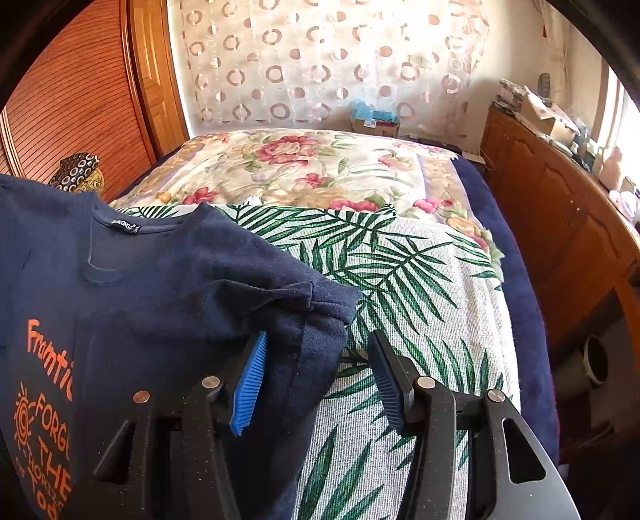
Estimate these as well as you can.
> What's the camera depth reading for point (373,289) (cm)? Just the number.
14.8
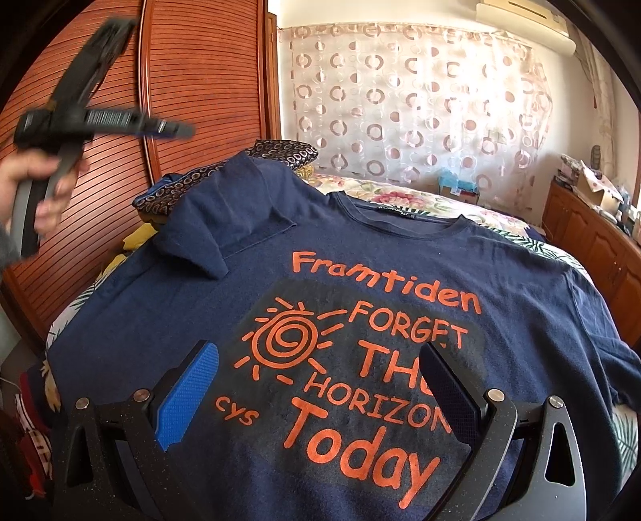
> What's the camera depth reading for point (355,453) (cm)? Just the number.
11.3
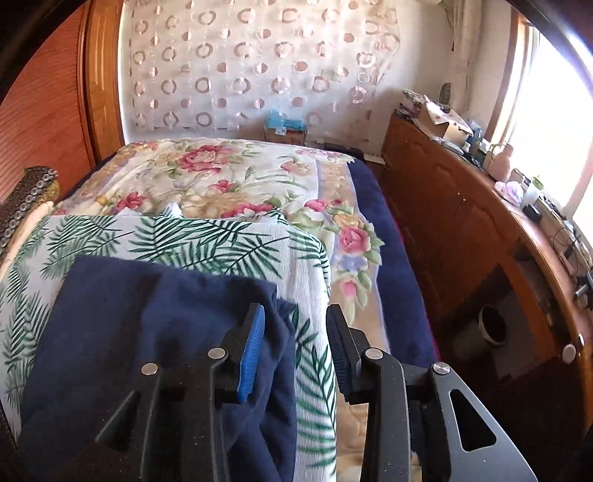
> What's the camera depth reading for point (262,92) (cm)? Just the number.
144.0
